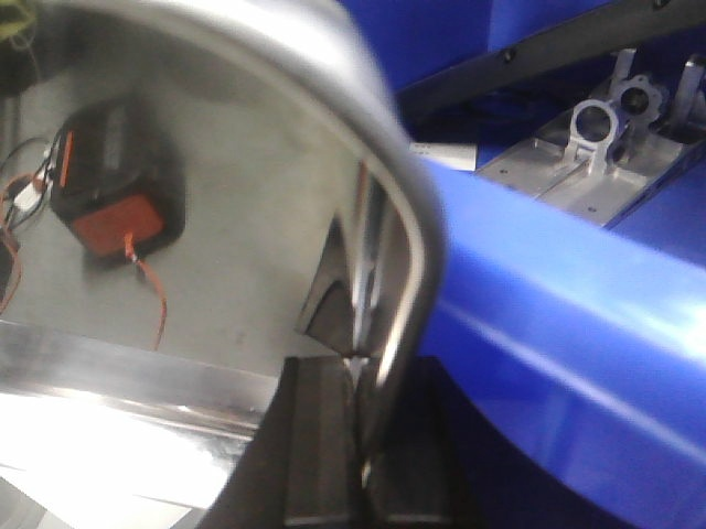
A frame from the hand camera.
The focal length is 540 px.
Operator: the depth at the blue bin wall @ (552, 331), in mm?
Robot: ~107 mm.
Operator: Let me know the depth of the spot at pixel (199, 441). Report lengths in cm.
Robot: ~22.9 cm.
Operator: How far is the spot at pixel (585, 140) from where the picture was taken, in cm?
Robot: ~37.5 cm.
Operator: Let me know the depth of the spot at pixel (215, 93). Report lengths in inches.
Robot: ~8.6 in.
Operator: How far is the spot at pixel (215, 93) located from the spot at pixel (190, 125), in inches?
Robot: ~1.1 in.
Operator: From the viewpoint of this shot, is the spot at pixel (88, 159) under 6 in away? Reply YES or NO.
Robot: NO.
